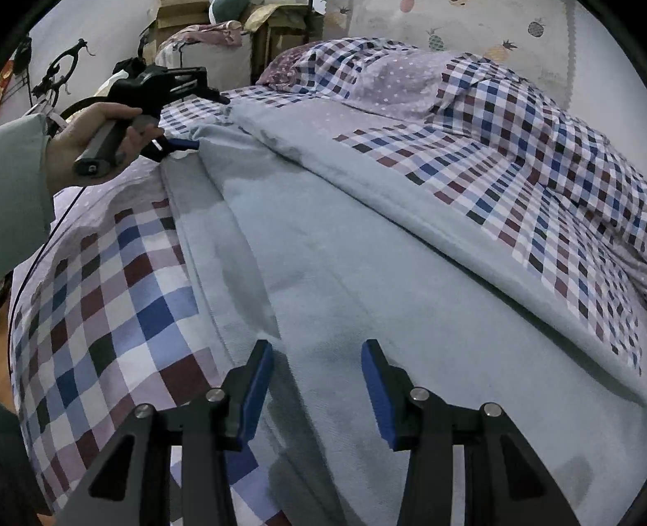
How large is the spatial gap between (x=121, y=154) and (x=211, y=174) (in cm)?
11.6

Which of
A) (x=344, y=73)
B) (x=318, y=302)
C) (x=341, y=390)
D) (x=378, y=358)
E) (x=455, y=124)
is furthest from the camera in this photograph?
(x=344, y=73)

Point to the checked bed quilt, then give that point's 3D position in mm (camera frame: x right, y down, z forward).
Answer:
(107, 307), at (-155, 29, 132)

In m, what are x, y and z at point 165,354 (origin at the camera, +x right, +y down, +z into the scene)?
(-0.093, 0.052, 0.122)

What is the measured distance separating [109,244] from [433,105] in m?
0.650

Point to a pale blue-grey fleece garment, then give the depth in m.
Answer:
(363, 283), 0.185 m

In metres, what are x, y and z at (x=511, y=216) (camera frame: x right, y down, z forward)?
(0.272, -0.072, 0.291)

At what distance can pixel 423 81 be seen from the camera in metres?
0.462

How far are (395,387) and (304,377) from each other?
61mm

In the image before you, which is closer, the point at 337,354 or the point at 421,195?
the point at 337,354

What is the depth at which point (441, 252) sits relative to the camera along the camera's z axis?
0.216 m

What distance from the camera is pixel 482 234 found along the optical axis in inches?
8.58

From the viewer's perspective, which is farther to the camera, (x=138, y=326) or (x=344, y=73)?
(x=344, y=73)

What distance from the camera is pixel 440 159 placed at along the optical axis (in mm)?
375

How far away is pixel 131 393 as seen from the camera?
0.332 ft

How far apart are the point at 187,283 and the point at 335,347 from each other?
11.2cm

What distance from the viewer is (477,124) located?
444 mm

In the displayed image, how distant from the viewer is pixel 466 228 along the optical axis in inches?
8.65

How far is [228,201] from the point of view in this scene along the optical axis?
23.8cm
